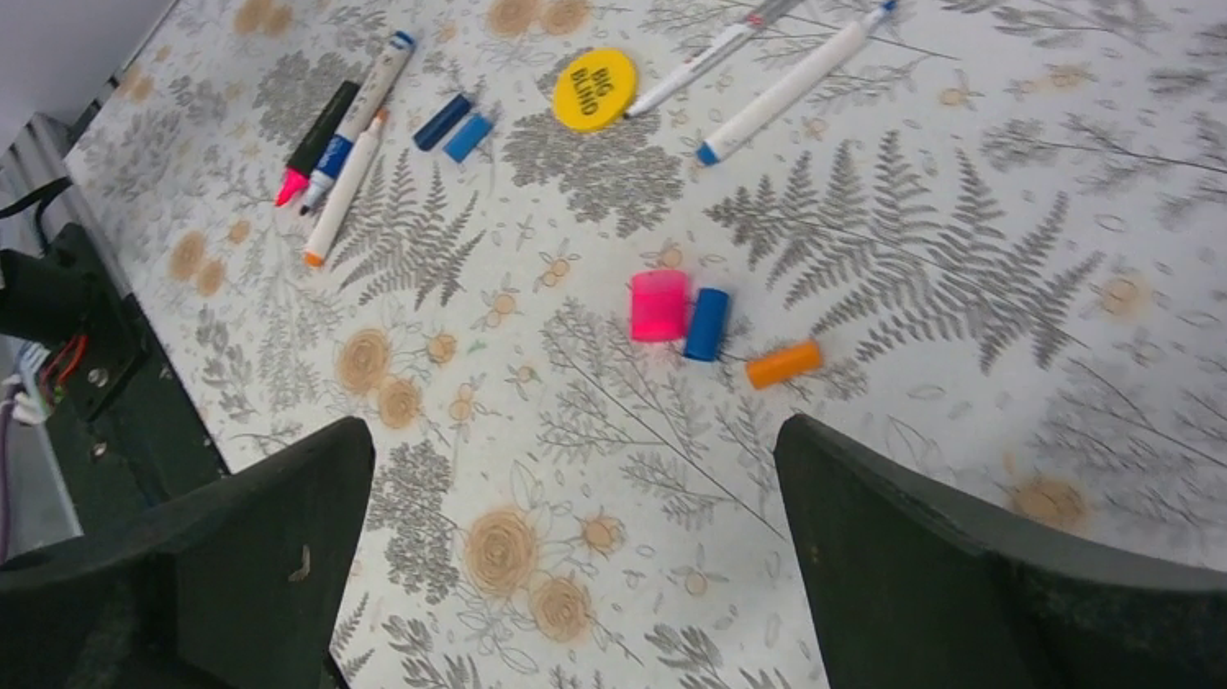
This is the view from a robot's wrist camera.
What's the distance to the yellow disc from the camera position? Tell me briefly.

Maybe 389 mm.

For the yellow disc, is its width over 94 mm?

No.

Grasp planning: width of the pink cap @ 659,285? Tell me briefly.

I'd say 25 mm.

